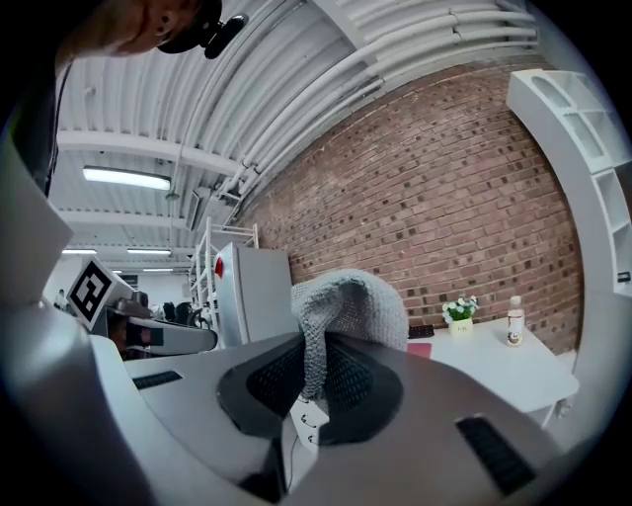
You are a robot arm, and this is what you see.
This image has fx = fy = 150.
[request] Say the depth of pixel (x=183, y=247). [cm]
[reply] 363.2 cm
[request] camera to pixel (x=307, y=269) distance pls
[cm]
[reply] 132.5 cm
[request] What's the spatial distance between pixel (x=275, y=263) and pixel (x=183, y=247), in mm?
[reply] 4406 mm
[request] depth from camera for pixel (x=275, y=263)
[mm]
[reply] 1263 mm
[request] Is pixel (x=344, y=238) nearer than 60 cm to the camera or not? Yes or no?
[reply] no
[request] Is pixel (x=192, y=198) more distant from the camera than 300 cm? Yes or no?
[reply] no
